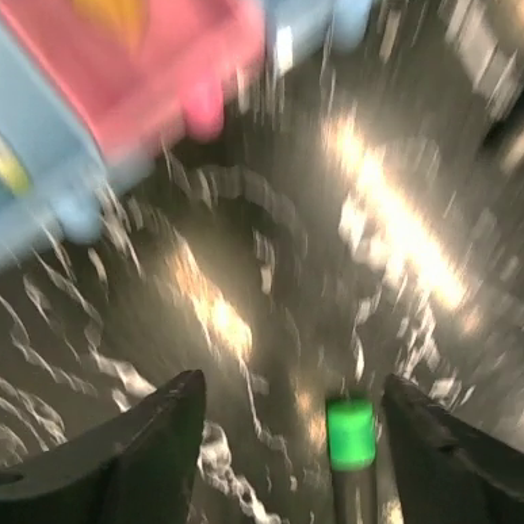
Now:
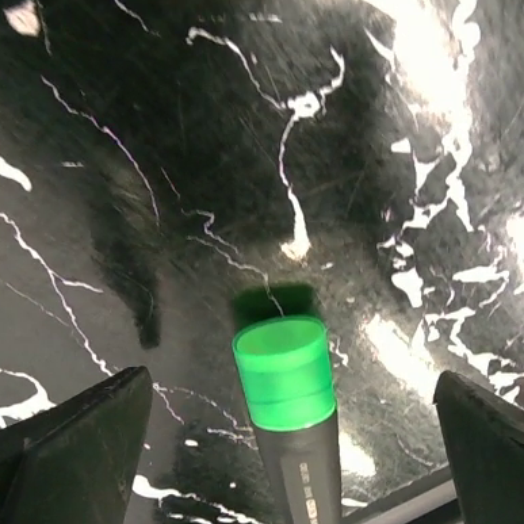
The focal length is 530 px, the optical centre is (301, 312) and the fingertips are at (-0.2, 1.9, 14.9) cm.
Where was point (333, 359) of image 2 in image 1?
[373, 432]
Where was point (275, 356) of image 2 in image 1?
[348, 419]
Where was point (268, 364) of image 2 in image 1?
[344, 423]
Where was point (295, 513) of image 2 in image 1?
out of view
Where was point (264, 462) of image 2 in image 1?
[334, 496]
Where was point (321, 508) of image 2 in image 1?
out of view
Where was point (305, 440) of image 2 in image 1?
[359, 476]
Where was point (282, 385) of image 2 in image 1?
[348, 439]
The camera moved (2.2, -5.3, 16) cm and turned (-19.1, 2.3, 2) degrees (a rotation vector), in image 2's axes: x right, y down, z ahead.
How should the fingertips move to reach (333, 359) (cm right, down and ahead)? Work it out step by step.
In image 1: (373, 432)
Lens distortion: small
With the camera's turn undone = (373, 432) rotated by (19.1, -2.3, -2) degrees = (351, 251)
Shift in y = 251 − 359 = -108 px
Pixels from centre = 251 − 312 = -61 px
Depth = (focal length × move down − pixels from centre × move ahead) / shift = (530 × (-5.3) − (-61) × 16) / (-108) = (-2809 − (-976)) / (-108) = -1833 / (-108) = 17.0 cm
Right of the camera = (x − centre x) × depth / focal length = (333 − 301) × 17.0 / 530 = 1.0 cm
Down from the camera = (y − centre y) × depth / focal length = (359 − 312) × 17.0 / 530 = 1.5 cm
Offset = (right, down, depth) − fingertips = (1.0, 1.5, 17.0) − (-0.2, 1.9, 14.9) = (1.2, -0.4, 2.1) cm
Between the fingers? no
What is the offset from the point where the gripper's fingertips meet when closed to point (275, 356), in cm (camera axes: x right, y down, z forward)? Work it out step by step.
In image 1: (348, 419)
Lens distortion: small
With the camera's turn undone = (348, 419) rotated by (19.1, -2.3, -2) degrees = (327, 239)
Shift in y = 239 − 356 = -117 px
Pixels from centre = 239 − 312 = -73 px
Depth = (focal length × move down − pixels from centre × move ahead) / shift = (530 × (-5.3) − (-73) × 16) / (-117) = (-2809 − (-1168)) / (-117) = -1641 / (-117) = 14.0 cm
Right of the camera = (x − centre x) × depth / focal length = (275 − 301) × 14.0 / 530 = -0.7 cm
Down from the camera = (y − centre y) × depth / focal length = (356 − 312) × 14.0 / 530 = 1.2 cm
Offset = (right, down, depth) − fingertips = (-0.7, 1.2, 14.0) − (-0.2, 1.9, 14.9) = (-0.5, -0.7, -0.9) cm
Between the fingers? maybe
